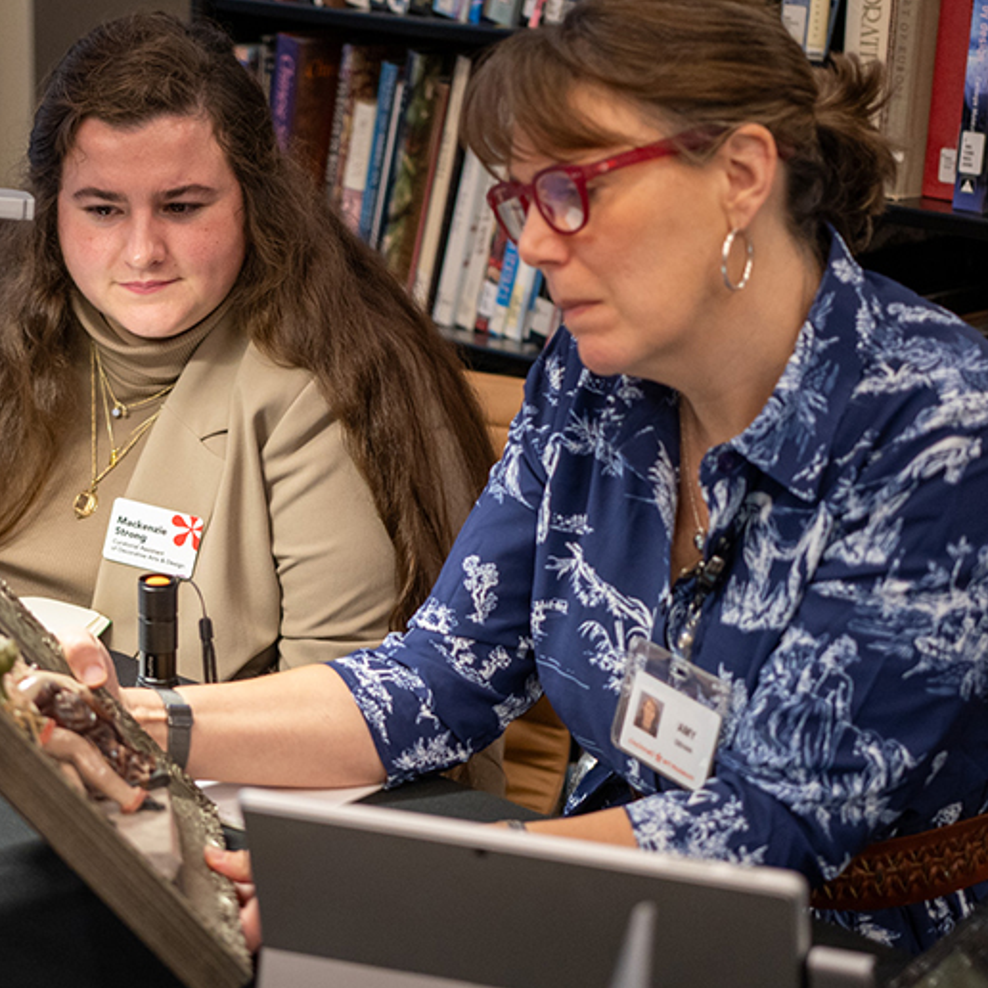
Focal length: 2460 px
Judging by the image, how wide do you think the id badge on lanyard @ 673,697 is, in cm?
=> About 6.1 centimeters
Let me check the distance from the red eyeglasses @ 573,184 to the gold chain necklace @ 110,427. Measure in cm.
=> About 68.1 centimeters
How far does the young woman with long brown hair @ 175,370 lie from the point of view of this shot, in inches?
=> About 75.4 inches
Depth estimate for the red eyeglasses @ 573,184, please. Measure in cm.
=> About 133.5 centimeters
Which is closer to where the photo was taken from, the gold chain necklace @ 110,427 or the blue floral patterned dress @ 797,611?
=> The blue floral patterned dress
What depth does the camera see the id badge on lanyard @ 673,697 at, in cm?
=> About 141.1 centimeters
